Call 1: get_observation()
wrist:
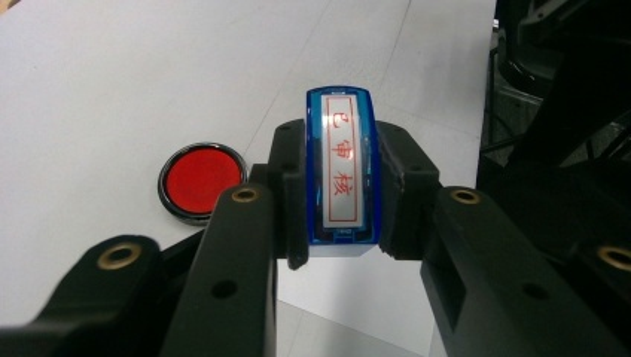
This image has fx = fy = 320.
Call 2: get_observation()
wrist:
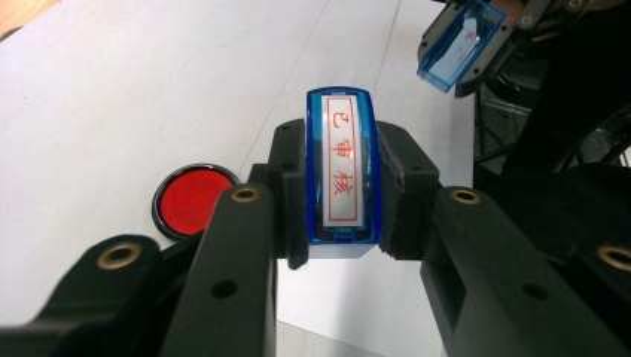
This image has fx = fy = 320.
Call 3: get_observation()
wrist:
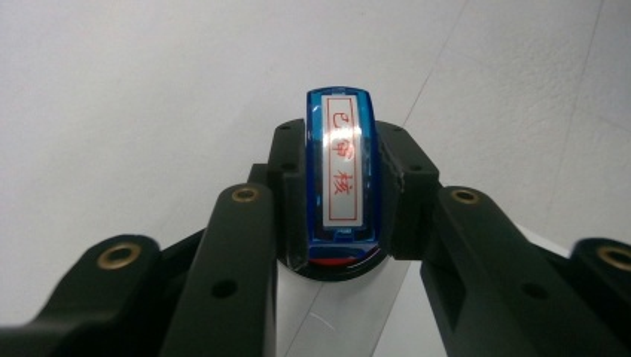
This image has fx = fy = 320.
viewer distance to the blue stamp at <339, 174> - 3.9 in
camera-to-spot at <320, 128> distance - 4.0 in
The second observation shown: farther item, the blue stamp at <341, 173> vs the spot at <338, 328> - The spot at <338, 328>
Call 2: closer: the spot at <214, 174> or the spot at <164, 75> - The spot at <214, 174>
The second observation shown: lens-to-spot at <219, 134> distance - 11.7 in
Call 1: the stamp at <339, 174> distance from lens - 4.0 in
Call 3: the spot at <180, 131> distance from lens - 6.9 in
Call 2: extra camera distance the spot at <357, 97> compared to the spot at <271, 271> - 1.8 in
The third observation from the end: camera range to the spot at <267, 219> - 2.8 in
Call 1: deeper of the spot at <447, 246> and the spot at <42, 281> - The spot at <42, 281>
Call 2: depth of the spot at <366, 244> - 4.0 in
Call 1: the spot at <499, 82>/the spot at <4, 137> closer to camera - The spot at <4, 137>
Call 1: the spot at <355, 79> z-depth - 13.1 in
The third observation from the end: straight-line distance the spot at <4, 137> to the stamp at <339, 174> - 12.4 in
